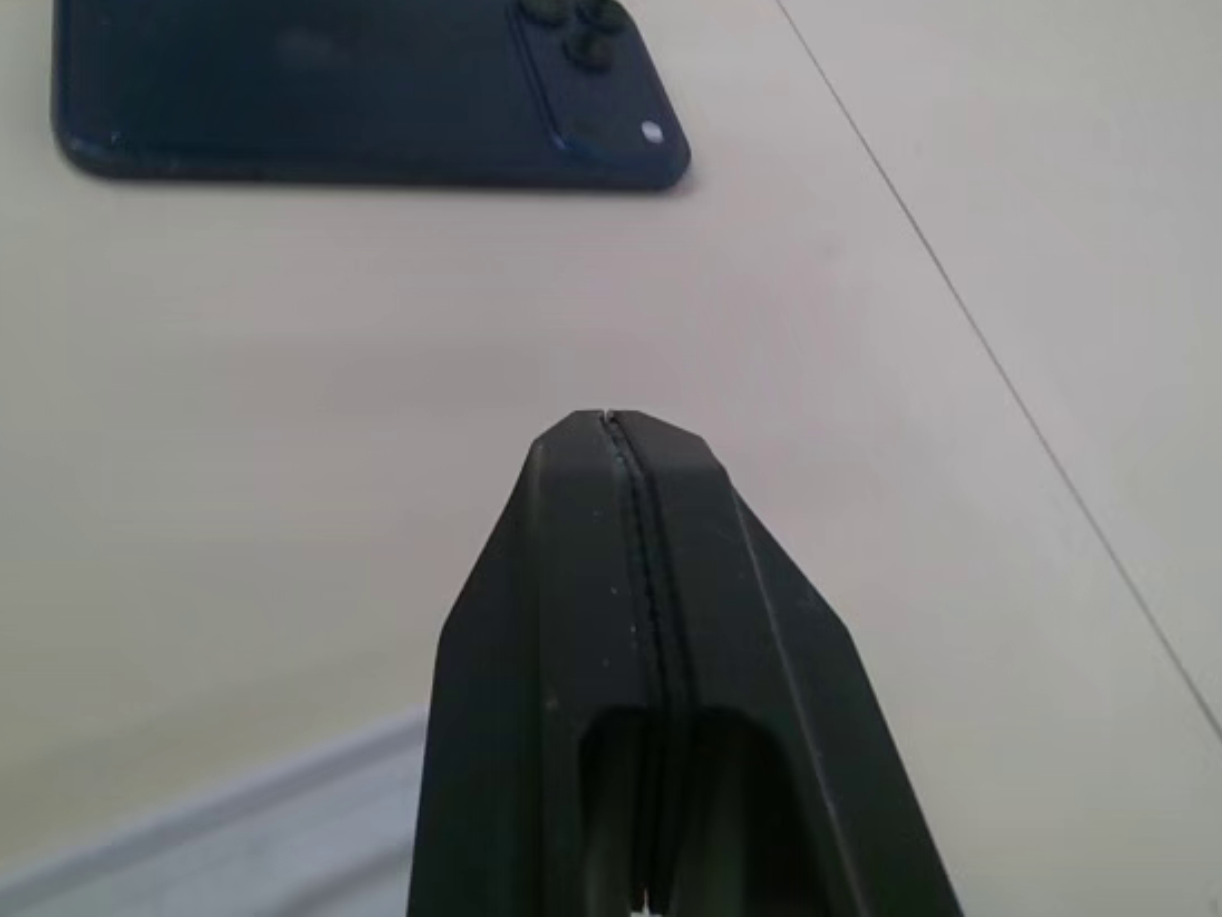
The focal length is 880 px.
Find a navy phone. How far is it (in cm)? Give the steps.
Position in the image: (563, 103)
Edges: (54, 57), (653, 71)
Size in the image = sqrt((653 - 54)^2 + (71 - 57)^2) = 599 px
True size ≈ 15.7 cm
Distance = focal length * true size / size in the image = 880 * 15.7 / 599 = 23.1 cm
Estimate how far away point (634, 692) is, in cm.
5.8
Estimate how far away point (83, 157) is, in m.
0.186
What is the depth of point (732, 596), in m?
0.065
